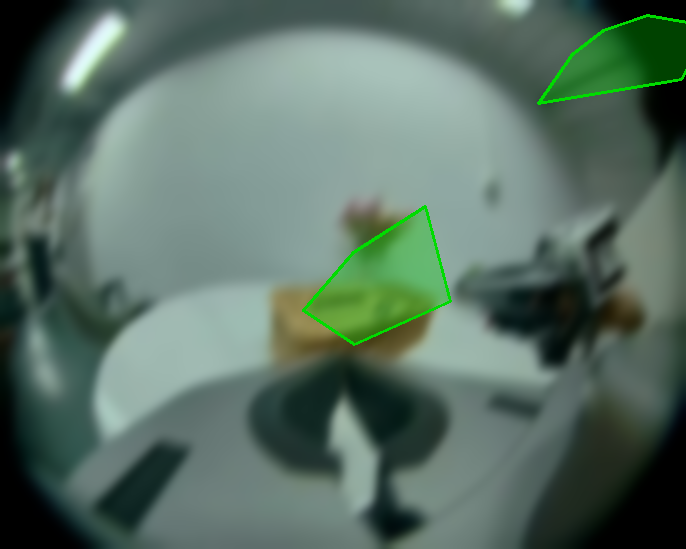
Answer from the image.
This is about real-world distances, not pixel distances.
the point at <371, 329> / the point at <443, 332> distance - 31.5 centimeters
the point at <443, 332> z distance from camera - 37.8 centimeters
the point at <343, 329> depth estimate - 16.4 centimeters
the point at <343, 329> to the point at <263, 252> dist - 56.0 centimeters
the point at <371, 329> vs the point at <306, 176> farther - the point at <306, 176>
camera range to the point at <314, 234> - 59.7 centimeters
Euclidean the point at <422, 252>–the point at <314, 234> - 44.1 centimeters
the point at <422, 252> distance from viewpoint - 62.4 centimeters
